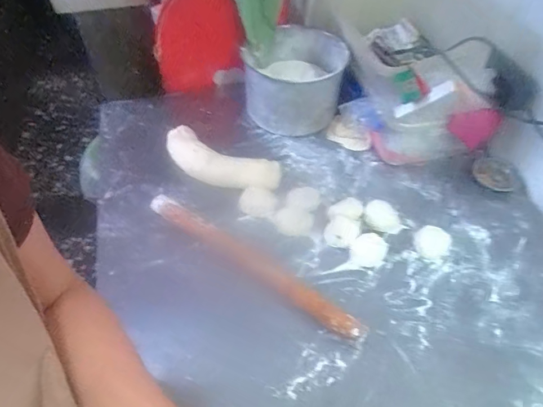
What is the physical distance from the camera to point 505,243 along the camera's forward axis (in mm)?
679

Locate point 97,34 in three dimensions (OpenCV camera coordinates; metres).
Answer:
(-0.590, -0.576, 1.354)

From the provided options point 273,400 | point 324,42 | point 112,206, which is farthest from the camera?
point 324,42

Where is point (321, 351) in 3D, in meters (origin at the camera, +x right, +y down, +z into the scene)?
(0.071, 0.211, 0.569)

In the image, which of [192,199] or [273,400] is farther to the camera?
[192,199]

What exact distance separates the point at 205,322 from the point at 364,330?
0.24 meters

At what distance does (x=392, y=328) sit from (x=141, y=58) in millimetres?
1201

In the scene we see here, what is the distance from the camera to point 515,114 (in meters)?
0.66

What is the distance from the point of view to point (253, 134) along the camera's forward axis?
2.841 ft

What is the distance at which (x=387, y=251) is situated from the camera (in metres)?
0.66

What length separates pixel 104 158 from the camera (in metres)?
0.81

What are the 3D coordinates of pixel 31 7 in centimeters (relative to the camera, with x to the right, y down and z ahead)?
(-82.6, -67.9, 137.5)

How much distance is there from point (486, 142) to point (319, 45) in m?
0.39

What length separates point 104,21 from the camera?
1333 millimetres

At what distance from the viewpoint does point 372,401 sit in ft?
1.72

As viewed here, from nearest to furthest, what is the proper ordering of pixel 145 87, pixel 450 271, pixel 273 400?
pixel 273 400, pixel 450 271, pixel 145 87

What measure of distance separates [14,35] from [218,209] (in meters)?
1.23

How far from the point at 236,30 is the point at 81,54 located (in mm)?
787

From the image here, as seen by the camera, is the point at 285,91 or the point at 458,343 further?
the point at 285,91

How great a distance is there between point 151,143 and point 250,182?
0.24 metres

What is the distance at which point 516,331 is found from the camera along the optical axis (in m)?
0.58

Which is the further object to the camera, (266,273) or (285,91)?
(285,91)

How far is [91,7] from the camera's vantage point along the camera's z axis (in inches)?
52.53
